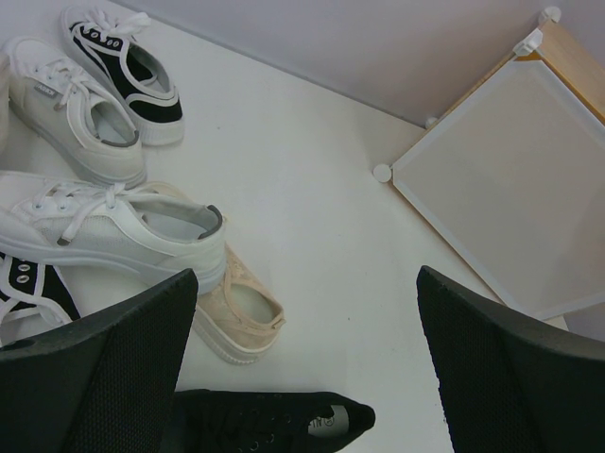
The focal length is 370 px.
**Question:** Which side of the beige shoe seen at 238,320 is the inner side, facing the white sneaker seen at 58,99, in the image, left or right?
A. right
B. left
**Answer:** B

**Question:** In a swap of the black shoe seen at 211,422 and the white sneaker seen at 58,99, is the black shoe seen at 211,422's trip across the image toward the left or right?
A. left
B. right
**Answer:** A

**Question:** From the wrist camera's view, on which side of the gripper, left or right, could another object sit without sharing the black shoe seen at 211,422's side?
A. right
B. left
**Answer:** A

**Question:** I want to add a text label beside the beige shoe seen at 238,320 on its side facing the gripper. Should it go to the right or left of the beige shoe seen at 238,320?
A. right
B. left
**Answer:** A

